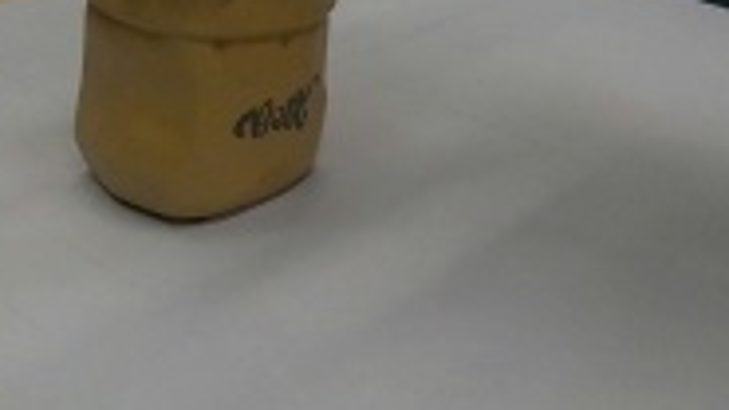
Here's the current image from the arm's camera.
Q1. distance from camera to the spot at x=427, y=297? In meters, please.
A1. About 0.256 m

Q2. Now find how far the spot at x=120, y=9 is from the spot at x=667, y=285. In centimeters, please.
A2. About 18.8 cm

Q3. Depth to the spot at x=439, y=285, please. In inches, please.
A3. About 10.3 in

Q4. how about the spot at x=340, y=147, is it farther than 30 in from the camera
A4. No

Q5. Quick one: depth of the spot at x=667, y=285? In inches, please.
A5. About 11.0 in

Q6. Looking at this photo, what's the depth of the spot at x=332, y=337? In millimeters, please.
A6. About 234 mm

